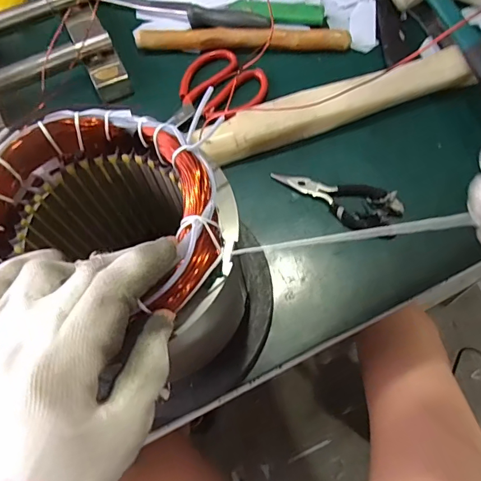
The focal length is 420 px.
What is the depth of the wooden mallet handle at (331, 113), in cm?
43.8
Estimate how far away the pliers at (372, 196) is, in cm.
41.4
